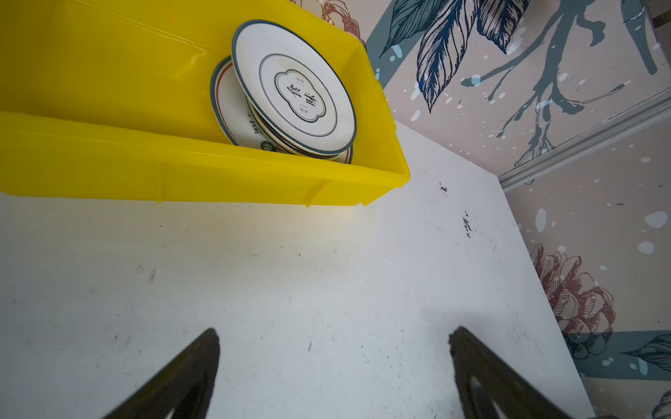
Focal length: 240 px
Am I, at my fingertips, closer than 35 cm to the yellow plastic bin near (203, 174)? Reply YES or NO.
YES.

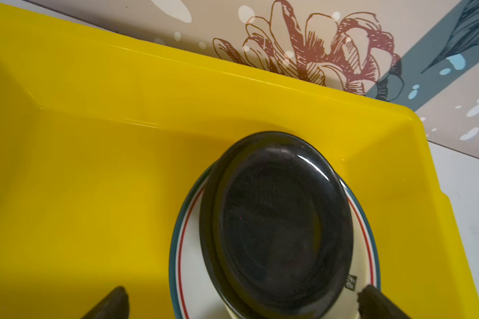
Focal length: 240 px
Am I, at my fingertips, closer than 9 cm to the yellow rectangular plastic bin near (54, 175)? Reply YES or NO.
NO.

